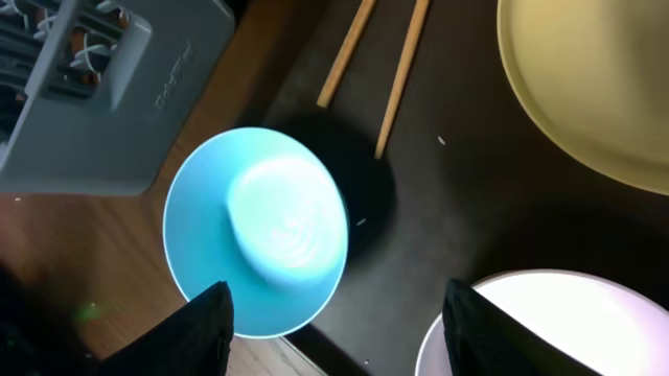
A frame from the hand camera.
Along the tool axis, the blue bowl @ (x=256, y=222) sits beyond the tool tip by 14 cm.
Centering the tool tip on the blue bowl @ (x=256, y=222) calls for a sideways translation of 5 cm left.
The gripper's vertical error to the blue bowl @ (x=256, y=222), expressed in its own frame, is 5 cm down.
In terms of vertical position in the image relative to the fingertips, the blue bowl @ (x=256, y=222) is further up.
